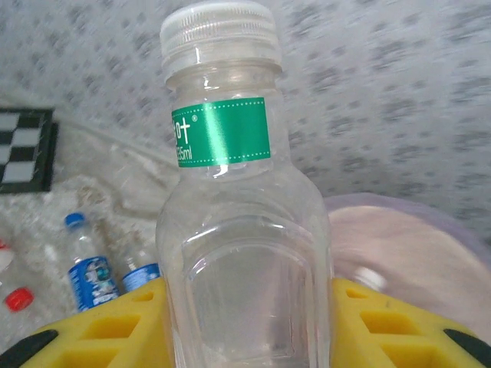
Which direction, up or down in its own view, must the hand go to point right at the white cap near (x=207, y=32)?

Up

